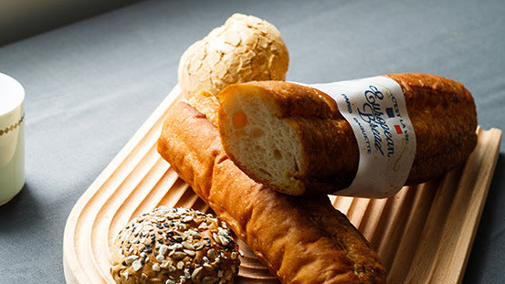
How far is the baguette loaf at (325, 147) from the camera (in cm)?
85.2
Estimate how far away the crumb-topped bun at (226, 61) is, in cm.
104.2
